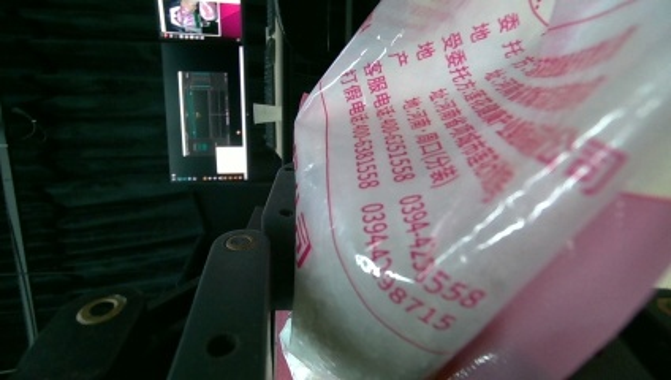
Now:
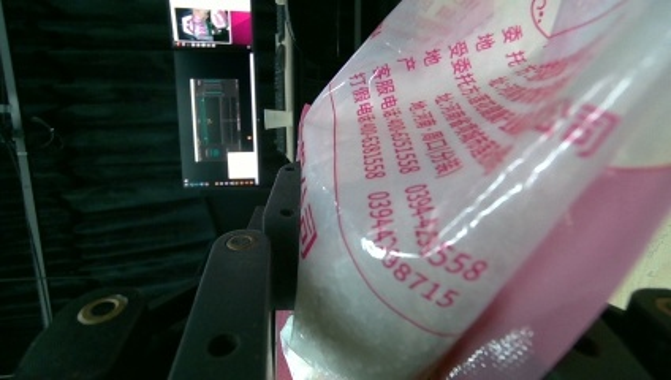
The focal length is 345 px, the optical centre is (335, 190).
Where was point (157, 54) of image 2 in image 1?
[144, 46]
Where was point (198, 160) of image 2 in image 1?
[186, 154]
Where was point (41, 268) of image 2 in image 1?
[23, 263]
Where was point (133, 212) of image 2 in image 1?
[119, 207]
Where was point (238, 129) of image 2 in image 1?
[226, 123]
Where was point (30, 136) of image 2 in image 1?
[11, 128]
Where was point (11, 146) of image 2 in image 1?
out of view
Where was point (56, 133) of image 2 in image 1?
[38, 125]
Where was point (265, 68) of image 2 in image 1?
[254, 62]
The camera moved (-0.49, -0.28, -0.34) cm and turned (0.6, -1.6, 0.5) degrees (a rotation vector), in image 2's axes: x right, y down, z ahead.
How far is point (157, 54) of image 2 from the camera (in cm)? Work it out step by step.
Same point in image 1: (144, 46)
Lens distortion: small
With the camera's turn undone = (144, 46) rotated by (-0.6, 1.6, -0.5) degrees = (156, 54)
Parallax in x = 156 - 157 = -1 px, too small to triangulate
Estimated depth: about 215.5 cm
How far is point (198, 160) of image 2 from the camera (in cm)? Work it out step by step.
Same point in image 1: (186, 154)
Lens distortion: small
With the camera's turn undone = (186, 154) rotated by (-0.6, 1.6, -0.5) degrees = (197, 159)
Parallax in x = 197 - 198 = -1 px, too small to triangulate
Estimated depth: about 191.4 cm
